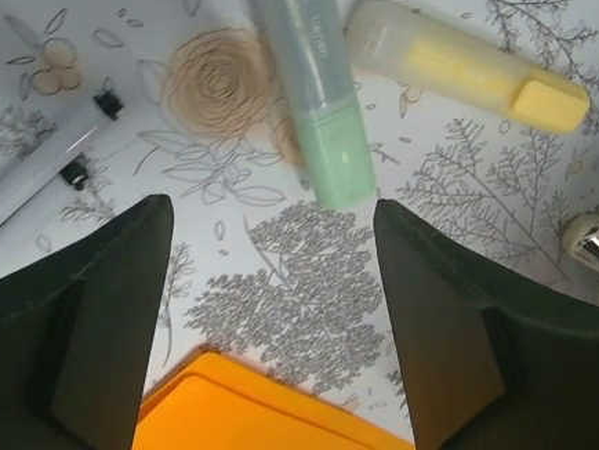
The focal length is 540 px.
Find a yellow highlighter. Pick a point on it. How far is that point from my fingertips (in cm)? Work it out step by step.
Where the fingertips would meet: pixel (271, 211), depth ≈ 14.9 cm
Yellow highlighter: pixel (417, 50), depth ≈ 18.5 cm
Ahead = object depth − fingertip depth = 18.5 − 14.9 = 3.6 cm
Right of the fingertips ≈ 5.0 cm
Down from the fingertips ≈ -5.1 cm
Total distance = √(ahead² + right² + down²) = √(3.6² + 5.0² + (-5.1)²) = 8.0 cm
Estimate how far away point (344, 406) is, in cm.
29.8
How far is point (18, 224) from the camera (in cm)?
17.1
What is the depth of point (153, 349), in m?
0.226
